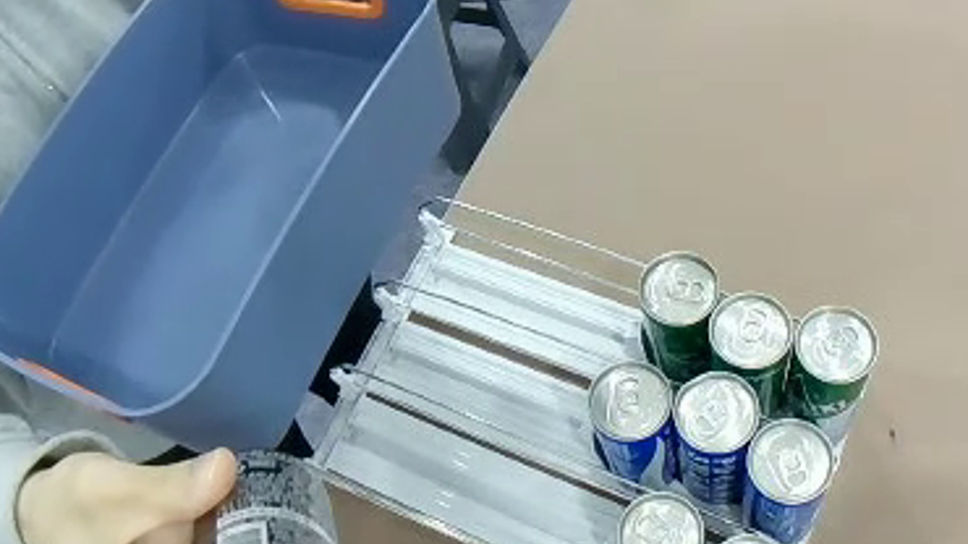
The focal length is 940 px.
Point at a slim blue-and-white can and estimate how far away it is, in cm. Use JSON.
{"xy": [631, 393], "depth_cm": 56.7}
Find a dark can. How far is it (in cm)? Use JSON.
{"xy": [678, 283], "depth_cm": 58.9}
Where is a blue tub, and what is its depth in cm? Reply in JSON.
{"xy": [173, 265], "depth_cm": 54.5}
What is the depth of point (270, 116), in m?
0.580
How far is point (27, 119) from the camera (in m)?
0.495
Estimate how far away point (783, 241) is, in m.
0.749
